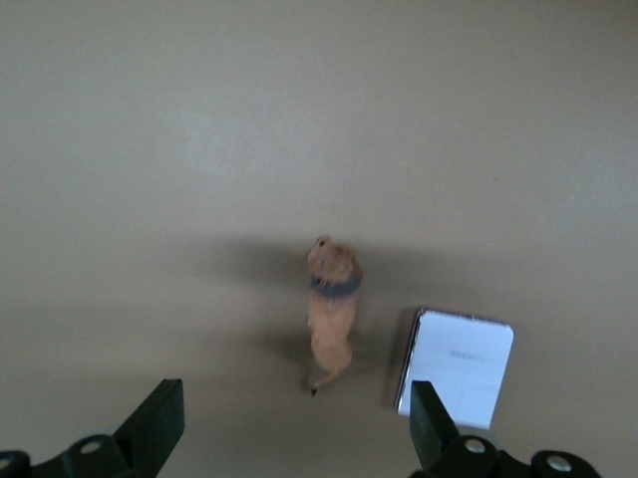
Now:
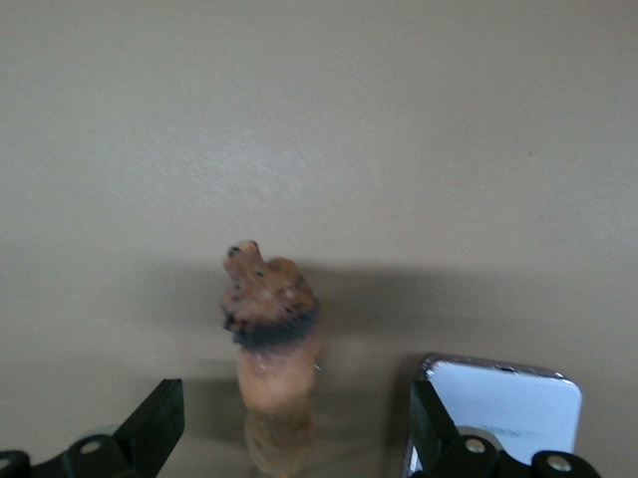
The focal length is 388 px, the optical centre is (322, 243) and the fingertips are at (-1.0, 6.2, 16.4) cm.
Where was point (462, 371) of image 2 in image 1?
[441, 319]
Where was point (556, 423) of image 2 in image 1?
[497, 351]
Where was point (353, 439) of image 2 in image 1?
[369, 359]
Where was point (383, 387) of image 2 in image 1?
[390, 327]
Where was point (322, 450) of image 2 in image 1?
[349, 366]
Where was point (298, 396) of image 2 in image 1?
[346, 327]
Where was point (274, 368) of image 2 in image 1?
[336, 310]
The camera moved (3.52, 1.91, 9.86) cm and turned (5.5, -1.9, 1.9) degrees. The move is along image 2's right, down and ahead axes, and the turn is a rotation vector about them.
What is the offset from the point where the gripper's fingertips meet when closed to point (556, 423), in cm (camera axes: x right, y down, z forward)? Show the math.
Match in image 1: (497, 351)
Lens distortion: small
Without the rotation = (497, 351) rotated by (-5.5, 1.9, -1.9) degrees = (523, 388)
Parallax in y = 388 − 423 = -35 px
Pixels from centre = 388 − 243 = 145 px
Depth = (focal length × move down − pixels from centre × move ahead) ÷ parallax = (388 × 1.91 − 145 × 9.86) ÷ (-35) = (741.08 − 1429.7) ÷ (-35) = -688.62 ÷ (-35) = 19.7 cm
Right of the camera ≈ 12.1 cm
Down from the camera ≈ 9.3 cm
From the fingertips = (right, down, depth) − fingertips = (12.1, 9.3, 19.7) − (-1.0, 6.2, 16.4) = (13.1, 3.1, 3.3) cm
Between the fingers? no
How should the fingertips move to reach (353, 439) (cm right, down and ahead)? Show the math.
Match in image 1: (369, 359)
Lens distortion: small
Without the rotation = (369, 359) rotated by (-5.5, 1.9, -1.9) degrees = (389, 400)
Parallax in y = 400 − 439 = -39 px
Pixels from centre = 400 − 243 = 157 px
Depth = (focal length × move down − pixels from centre × move ahead) ÷ parallax = (388 × 1.91 − 157 × 9.86) ÷ (-39) = (741.08 − 1548.02) ÷ (-39) = -806.94 ÷ (-39) = 20.7 cm
Right of the camera ≈ 1.7 cm
Down from the camera ≈ 10.6 cm
From the fingertips = (right, down, depth) − fingertips = (1.7, 10.6, 20.7) − (-1.0, 6.2, 16.4) = (2.7, 4.4, 4.3) cm
Between the fingers? no
